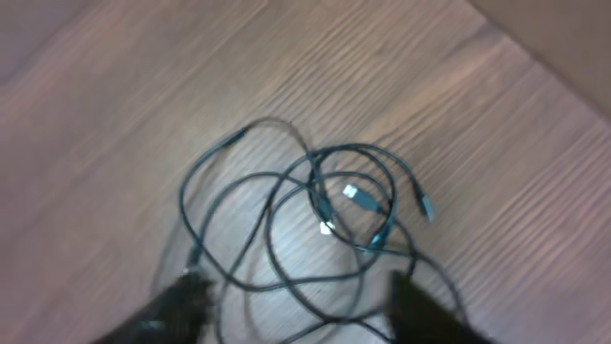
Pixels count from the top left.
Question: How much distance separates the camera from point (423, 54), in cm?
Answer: 36.7 centimetres.

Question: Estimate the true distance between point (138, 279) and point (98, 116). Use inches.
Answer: 8.3 inches.

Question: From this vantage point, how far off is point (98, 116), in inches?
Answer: 15.4 inches.

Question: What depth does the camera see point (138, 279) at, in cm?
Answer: 36.4 centimetres.

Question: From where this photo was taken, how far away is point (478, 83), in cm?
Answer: 35.8 centimetres.

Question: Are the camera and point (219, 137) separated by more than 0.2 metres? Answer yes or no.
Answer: Yes.

